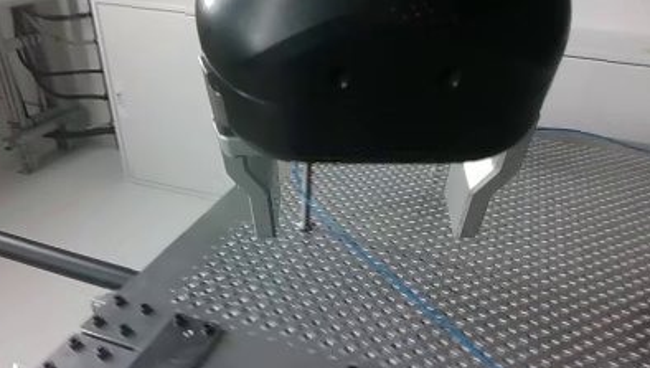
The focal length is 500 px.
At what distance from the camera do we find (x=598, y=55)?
127.5cm

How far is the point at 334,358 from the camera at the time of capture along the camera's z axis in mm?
445

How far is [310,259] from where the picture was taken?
56.7 centimetres

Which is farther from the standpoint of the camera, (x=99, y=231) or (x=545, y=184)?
(x=99, y=231)

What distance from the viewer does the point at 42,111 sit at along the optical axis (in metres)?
2.126

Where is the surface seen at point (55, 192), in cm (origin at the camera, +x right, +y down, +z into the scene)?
(-104.9, 3.3, 196.6)

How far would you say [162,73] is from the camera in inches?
68.64

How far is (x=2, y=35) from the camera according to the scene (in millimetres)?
1890

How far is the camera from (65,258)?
23.36 inches

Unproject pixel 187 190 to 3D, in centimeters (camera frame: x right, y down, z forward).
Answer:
(-54.2, 2.6, 198.0)

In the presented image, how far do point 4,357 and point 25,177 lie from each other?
960mm

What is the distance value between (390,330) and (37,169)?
208.0 cm

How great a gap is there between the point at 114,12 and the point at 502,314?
1.626m

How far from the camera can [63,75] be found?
2.112 m

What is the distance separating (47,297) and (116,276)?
3.714 feet

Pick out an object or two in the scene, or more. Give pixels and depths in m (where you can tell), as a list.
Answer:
- cable (386, 276)
- thin upright post (306, 198): 0.599 m

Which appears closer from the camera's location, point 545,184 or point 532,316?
point 532,316

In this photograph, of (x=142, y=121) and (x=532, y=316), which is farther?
(x=142, y=121)
